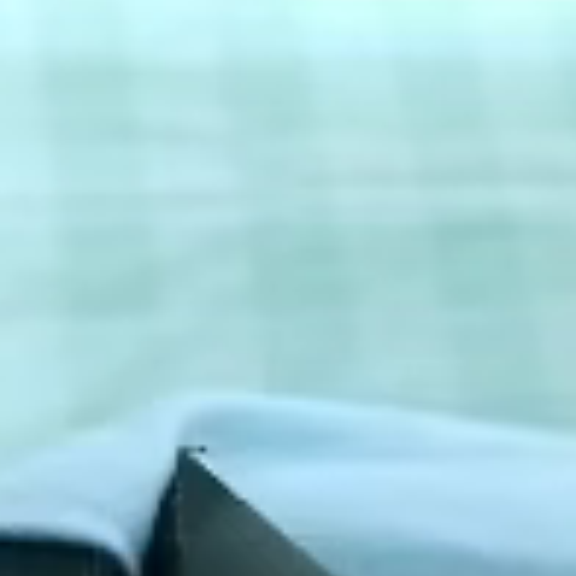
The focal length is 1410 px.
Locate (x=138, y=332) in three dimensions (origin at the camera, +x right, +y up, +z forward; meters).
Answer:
(-0.057, -0.017, 0.536)

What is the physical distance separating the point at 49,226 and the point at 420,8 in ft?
0.660

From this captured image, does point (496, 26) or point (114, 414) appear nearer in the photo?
point (114, 414)

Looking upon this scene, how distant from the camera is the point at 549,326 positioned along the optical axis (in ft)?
1.922

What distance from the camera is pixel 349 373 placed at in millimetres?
553

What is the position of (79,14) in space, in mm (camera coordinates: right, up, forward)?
(-87, 114, 584)

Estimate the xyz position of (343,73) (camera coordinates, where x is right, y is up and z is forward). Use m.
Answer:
(0.024, 0.092, 0.609)

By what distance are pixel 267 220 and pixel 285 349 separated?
0.183ft

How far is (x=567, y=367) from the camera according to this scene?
1.903ft

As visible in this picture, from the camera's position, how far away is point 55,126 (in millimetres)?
562

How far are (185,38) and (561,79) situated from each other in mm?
170

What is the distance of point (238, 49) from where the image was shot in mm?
598

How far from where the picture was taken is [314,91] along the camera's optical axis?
1.973 feet

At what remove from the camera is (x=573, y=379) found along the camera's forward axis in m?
0.579

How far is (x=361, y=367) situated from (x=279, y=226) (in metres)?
0.066

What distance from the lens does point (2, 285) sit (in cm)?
52.9

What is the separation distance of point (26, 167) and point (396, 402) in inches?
6.75

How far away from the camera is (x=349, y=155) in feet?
1.945

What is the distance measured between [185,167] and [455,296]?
121 mm
